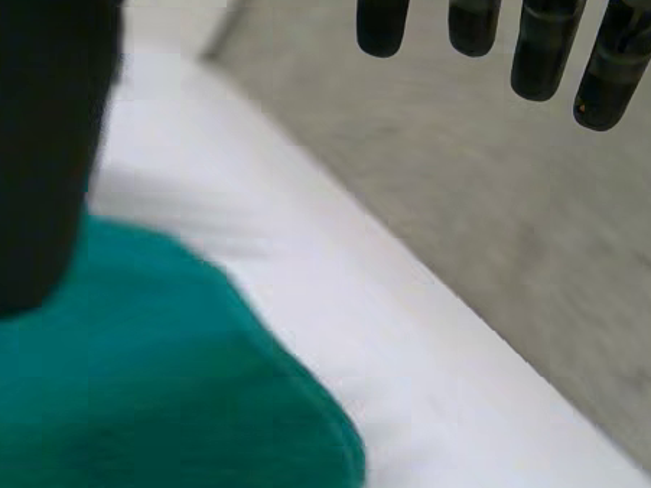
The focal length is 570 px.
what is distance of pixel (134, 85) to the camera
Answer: Looks like 52.0 cm.
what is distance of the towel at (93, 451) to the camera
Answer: Looks like 20.0 cm.
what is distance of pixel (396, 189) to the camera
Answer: Looks like 76.2 cm.
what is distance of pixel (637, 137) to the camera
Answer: Looks like 59.0 cm.
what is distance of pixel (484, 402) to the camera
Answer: Looks like 46.4 cm.
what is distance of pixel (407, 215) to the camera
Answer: Looks like 74.7 cm.
